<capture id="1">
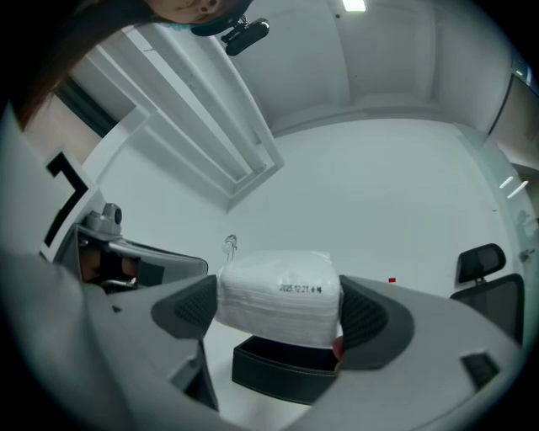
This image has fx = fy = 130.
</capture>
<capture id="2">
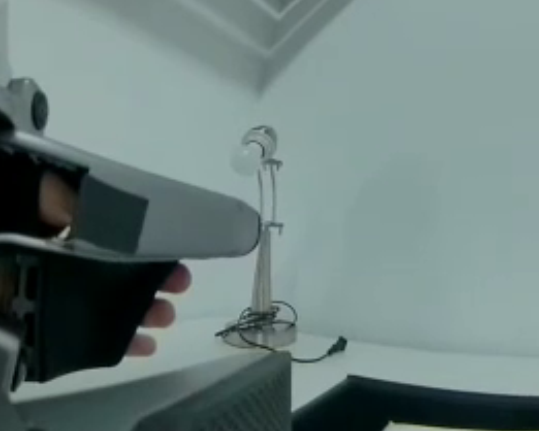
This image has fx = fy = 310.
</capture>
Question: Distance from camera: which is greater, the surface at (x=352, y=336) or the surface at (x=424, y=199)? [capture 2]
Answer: the surface at (x=352, y=336)

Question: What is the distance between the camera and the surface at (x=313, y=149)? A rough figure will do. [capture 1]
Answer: roughly 41 inches

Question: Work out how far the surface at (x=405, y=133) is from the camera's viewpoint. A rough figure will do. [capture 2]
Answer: roughly 25 inches

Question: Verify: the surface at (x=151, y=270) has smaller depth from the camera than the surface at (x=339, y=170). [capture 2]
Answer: yes

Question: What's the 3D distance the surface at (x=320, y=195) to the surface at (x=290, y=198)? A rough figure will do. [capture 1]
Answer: roughly 9 inches

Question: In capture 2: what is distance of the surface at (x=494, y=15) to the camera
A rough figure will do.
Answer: roughly 20 inches

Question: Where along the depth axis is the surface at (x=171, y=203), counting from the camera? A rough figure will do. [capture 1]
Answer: roughly 28 inches

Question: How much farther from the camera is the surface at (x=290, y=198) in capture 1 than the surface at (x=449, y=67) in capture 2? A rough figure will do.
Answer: 13 inches

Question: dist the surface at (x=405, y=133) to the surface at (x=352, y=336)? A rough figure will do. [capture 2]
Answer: roughly 19 inches

